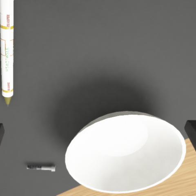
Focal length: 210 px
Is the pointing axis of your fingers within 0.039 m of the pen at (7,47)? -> No.
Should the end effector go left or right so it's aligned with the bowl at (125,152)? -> right
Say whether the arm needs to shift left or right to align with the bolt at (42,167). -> left
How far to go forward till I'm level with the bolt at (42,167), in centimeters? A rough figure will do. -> 8
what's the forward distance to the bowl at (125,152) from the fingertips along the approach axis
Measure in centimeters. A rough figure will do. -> 8
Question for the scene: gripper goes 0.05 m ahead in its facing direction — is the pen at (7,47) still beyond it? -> Yes.
